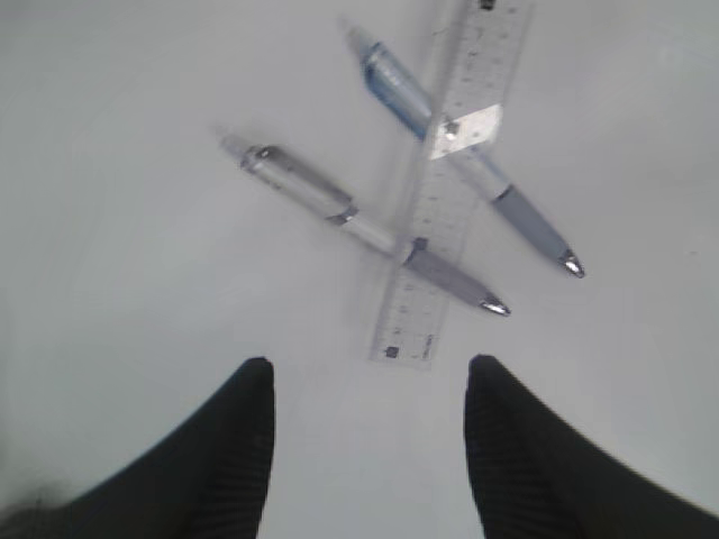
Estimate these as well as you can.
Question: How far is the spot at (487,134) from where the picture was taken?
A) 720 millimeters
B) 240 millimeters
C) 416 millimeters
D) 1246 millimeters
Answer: B)

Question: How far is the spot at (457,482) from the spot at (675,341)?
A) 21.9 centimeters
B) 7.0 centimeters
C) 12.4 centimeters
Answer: C)

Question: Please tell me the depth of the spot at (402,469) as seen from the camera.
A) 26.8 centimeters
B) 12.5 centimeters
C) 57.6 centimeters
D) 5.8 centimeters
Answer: A)

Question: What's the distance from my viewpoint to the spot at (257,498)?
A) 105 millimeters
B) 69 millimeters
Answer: A)

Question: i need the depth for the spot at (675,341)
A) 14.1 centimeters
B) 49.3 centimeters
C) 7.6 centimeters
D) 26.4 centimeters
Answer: D)

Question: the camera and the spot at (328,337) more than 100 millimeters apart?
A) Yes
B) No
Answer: A)

